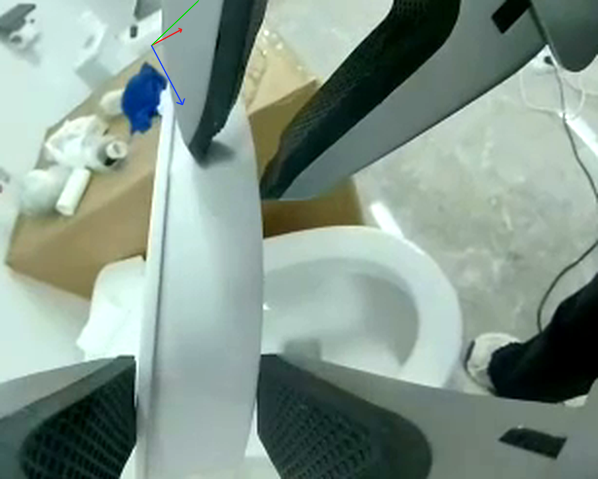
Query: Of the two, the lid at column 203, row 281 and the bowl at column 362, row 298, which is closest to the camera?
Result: the lid
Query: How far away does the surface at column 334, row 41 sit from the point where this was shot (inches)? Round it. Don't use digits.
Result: fifty-nine inches
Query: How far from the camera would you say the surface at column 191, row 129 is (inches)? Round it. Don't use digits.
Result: four inches
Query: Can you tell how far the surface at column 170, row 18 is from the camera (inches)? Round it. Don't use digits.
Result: two inches
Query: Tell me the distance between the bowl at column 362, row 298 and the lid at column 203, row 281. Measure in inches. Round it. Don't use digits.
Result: eighteen inches
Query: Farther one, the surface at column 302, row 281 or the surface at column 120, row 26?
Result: the surface at column 120, row 26
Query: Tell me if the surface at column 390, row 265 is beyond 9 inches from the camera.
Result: yes
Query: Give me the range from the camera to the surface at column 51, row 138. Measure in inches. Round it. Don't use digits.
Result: twenty inches
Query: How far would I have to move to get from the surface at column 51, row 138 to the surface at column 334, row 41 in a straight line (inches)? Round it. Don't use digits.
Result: sixty inches
